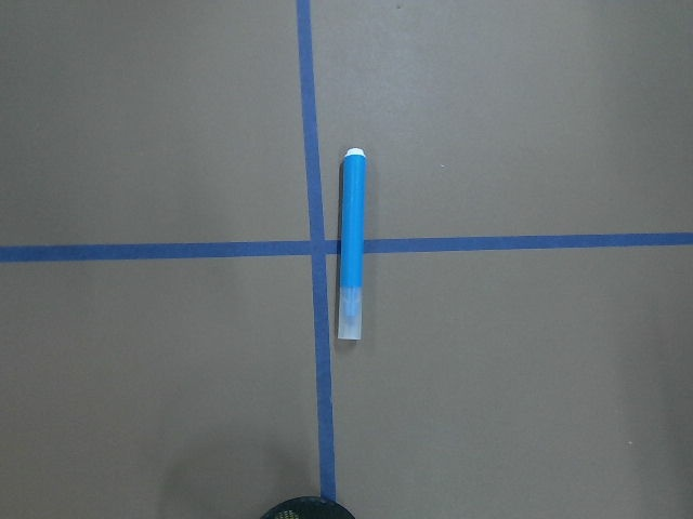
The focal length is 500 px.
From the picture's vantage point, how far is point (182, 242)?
33.8cm

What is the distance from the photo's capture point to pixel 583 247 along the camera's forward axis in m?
0.382

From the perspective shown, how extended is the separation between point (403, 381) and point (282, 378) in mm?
83

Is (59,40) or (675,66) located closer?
(59,40)

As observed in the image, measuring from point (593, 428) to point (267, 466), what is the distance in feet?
0.758

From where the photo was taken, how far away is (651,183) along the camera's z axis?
40.0 cm

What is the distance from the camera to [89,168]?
0.337 m

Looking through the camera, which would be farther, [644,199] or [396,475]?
[644,199]

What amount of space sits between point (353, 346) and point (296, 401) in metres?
0.053

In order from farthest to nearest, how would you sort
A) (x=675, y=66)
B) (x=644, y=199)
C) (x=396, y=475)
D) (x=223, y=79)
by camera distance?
(x=675, y=66) > (x=644, y=199) > (x=223, y=79) > (x=396, y=475)

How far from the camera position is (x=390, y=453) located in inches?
13.23

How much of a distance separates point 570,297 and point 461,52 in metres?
0.207

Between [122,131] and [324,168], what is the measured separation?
14.0 centimetres

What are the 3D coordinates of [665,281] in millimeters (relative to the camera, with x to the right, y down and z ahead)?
(247, 15, 388)

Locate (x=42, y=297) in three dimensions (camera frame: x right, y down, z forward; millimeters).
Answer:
(-194, 23, 320)

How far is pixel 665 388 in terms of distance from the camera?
0.373m

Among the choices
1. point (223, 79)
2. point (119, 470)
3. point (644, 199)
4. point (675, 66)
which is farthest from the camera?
point (675, 66)

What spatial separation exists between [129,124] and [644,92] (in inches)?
15.89

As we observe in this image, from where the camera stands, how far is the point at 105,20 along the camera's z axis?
355mm

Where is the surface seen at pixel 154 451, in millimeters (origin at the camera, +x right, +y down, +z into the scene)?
(-121, 119, 315)

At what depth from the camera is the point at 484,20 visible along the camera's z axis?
401 mm

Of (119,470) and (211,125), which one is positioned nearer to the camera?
(119,470)

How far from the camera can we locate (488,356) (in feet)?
1.171
